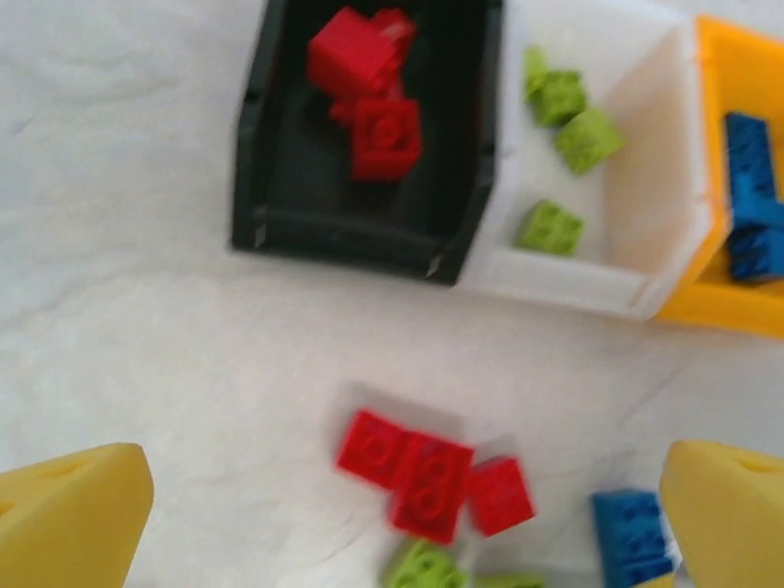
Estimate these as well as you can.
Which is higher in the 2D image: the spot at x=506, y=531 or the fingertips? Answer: the fingertips
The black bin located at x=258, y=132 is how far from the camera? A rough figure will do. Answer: 23 cm
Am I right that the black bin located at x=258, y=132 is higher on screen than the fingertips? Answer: yes
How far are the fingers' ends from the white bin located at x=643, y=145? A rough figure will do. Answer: 30 cm
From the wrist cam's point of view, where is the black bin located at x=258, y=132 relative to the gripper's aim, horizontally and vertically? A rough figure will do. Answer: 7 cm to the left; 3 cm up
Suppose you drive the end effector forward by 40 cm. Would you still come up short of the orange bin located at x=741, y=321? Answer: no
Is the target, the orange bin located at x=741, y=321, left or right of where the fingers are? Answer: right
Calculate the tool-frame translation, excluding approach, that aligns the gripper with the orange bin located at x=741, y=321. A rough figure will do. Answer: 21 cm to the right; 9 cm down
